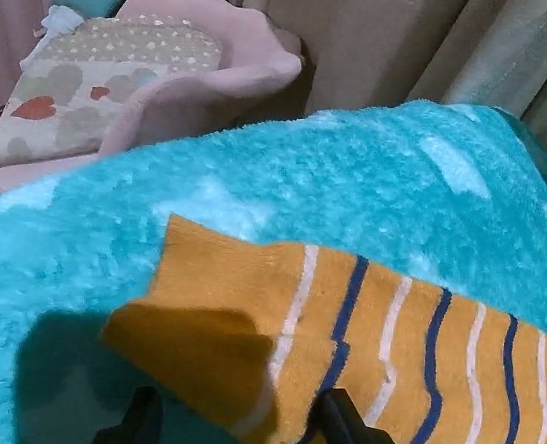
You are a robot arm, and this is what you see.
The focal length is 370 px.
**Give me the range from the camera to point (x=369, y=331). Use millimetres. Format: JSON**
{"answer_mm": 142}

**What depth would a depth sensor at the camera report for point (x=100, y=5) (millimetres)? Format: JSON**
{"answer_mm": 757}

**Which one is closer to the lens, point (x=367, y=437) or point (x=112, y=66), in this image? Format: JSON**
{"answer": "point (x=367, y=437)"}

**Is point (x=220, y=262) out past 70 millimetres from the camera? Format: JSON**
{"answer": true}

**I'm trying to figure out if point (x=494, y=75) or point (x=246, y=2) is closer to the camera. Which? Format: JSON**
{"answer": "point (x=494, y=75)"}

